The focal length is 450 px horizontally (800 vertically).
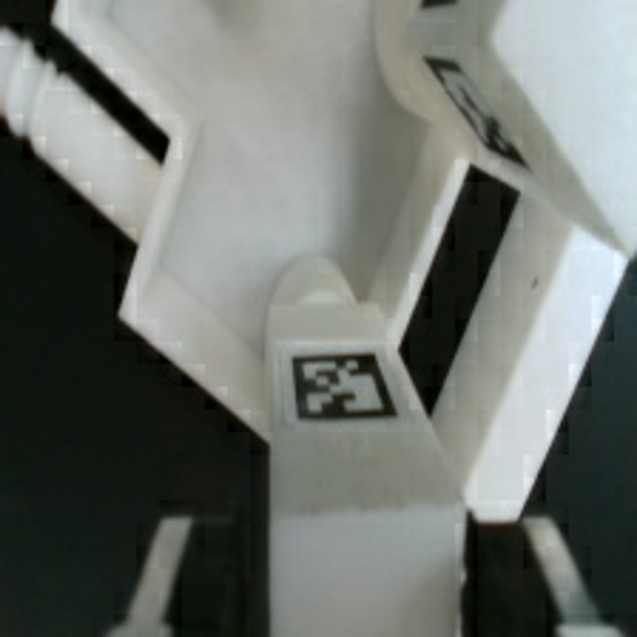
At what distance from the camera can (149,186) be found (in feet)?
0.423

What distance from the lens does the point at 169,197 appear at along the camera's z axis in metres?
0.121

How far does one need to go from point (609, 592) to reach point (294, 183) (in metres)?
0.173

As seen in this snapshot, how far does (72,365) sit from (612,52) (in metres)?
0.155

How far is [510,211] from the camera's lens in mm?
160

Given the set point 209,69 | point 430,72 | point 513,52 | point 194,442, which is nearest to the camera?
point 513,52

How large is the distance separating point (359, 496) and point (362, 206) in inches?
3.75

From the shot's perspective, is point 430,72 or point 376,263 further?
point 376,263

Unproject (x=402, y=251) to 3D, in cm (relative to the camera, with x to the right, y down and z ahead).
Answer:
(2.5, -1.1, 14.2)

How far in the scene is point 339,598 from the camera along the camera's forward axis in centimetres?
6.4

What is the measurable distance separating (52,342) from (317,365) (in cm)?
10.5

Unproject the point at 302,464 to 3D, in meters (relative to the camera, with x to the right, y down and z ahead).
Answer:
(-0.003, 0.013, 0.069)

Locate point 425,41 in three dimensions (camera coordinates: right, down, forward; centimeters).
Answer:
(2.1, -3.2, 9.4)

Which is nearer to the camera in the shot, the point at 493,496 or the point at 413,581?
the point at 413,581

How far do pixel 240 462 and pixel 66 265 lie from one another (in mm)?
68

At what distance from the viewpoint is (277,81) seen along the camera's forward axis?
14.2 cm

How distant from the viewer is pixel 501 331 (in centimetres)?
15.0

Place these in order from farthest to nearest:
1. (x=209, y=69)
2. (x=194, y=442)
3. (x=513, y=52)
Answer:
(x=194, y=442)
(x=209, y=69)
(x=513, y=52)

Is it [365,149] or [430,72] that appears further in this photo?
[365,149]

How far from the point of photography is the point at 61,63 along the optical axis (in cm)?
13.4

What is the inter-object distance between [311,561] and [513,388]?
0.333ft

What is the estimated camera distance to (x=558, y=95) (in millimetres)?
63

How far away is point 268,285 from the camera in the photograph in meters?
0.153
